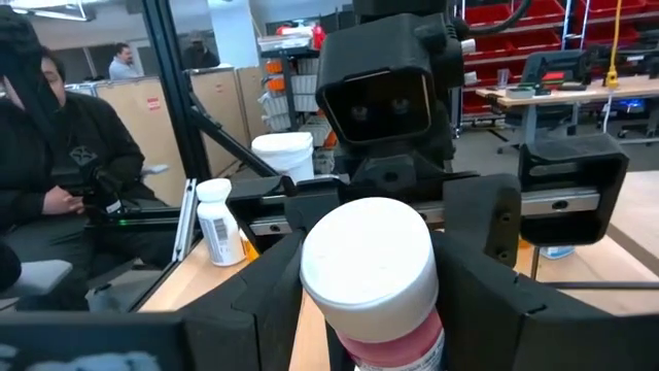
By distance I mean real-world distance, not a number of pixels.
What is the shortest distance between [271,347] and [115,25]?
4.13 meters

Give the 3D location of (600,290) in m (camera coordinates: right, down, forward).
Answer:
(0.320, 0.122, 0.391)

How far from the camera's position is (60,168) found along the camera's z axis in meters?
0.63

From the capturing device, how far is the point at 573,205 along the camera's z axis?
14.4cm

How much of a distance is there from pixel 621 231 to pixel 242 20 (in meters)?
4.38

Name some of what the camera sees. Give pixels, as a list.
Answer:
- person (62, 155)

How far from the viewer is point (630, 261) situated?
431 mm

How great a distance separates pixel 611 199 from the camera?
0.453 ft

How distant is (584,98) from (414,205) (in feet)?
8.00

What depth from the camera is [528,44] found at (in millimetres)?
3817

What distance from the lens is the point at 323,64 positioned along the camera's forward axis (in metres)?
0.14

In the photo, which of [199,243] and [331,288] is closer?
[331,288]

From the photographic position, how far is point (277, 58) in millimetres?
2457

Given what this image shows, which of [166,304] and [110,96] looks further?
[110,96]

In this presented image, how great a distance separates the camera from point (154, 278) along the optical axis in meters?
0.51

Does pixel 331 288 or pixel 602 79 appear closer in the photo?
pixel 331 288

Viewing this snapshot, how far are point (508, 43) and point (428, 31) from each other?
454.7 centimetres

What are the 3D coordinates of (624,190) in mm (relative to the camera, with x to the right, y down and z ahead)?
(276, 3, 310)
